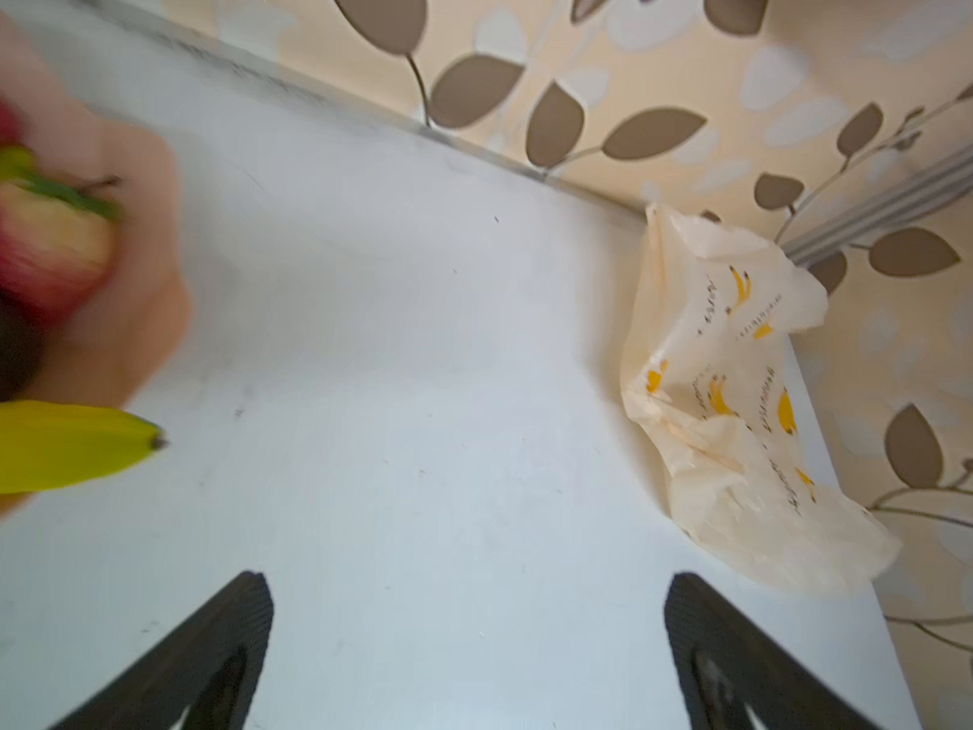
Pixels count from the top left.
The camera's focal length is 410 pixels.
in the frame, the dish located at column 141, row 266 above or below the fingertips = above
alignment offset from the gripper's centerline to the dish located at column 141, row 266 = left by 0.18 m; up by 0.03 m
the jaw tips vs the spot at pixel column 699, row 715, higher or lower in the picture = higher
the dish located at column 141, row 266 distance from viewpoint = 0.22 m
